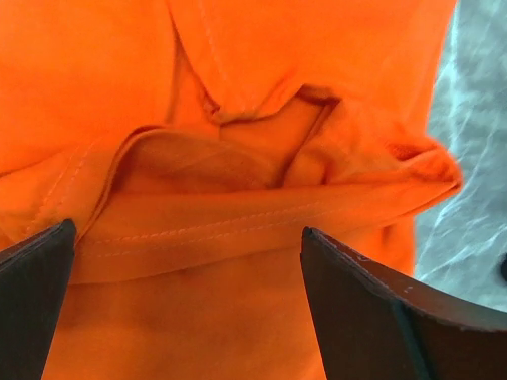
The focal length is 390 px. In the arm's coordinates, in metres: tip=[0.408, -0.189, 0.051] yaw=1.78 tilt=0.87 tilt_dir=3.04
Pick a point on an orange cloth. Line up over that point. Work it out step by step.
Orange cloth: pixel (200, 102)
Spot straight below the gripper: (176, 228)
Gap right in the picture ≈ 0.012 m
Gap up in the picture ≈ 0.053 m
Picture right, in the arm's axes = (cos(yaw), sin(yaw)) = (cos(1.78), sin(1.78)) = (-0.208, 0.978)
Picture up, in the arm's axes = (-sin(yaw), cos(yaw)) = (-0.978, -0.208)
Move = gap right * picture right + gap up * picture up = 0.012 * (-0.208, 0.978) + 0.053 * (-0.978, -0.208) = (-0.054, 0.001) m
Goal = tip + move = (0.408, -0.189) + (-0.054, 0.001) = (0.354, -0.188) m
Length of the move = sqrt((-0.054)^2 + 0.001^2) = 0.054 m
Lined up already (within 0.02 m)? 0.054 >= 0.02, so no
